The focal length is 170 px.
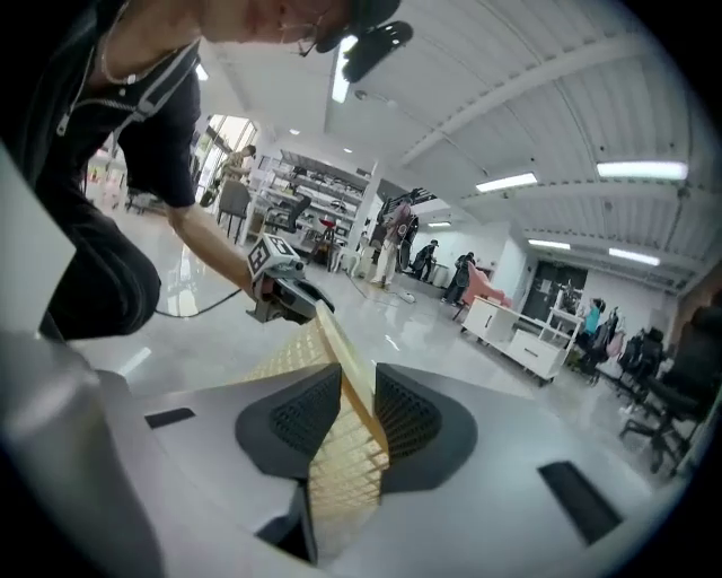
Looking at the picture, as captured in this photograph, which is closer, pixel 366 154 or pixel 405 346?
pixel 405 346

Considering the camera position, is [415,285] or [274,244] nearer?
[274,244]

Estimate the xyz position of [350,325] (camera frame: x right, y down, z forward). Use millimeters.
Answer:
(-43, 273, 1043)

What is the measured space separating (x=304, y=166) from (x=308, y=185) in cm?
54.1

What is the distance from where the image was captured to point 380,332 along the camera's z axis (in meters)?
1.09

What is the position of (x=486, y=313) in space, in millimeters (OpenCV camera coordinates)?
(1284, 311, 1436)

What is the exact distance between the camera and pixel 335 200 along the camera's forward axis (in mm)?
3263

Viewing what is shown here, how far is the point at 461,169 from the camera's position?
9.705ft

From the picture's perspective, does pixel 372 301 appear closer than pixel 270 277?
No

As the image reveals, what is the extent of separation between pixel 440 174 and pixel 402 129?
5.059 ft

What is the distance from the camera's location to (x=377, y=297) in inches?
82.60

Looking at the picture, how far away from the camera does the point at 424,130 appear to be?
2346 mm

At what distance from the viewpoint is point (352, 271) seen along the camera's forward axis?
2.93 metres

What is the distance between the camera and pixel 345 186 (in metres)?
3.10

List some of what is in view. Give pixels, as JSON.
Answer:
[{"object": "white cabinet", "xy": [526, 333]}]

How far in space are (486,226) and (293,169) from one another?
17.633 feet

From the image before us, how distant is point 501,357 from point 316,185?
3.84 metres

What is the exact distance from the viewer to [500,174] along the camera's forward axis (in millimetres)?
2442
